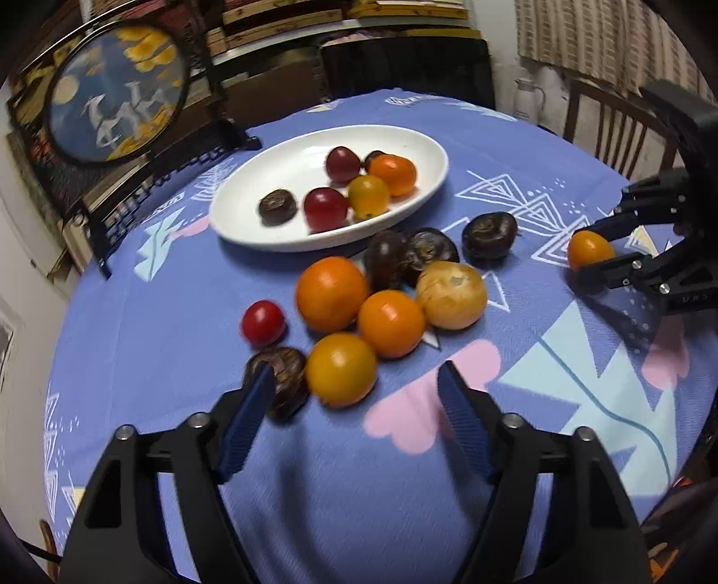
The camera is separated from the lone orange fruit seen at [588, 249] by 0.135 m.
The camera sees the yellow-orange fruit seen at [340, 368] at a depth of 0.126 m.
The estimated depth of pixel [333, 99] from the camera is 1.030 m.
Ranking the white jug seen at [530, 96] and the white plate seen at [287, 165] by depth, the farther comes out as the white jug.
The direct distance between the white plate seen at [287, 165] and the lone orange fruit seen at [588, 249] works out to 0.349 m.
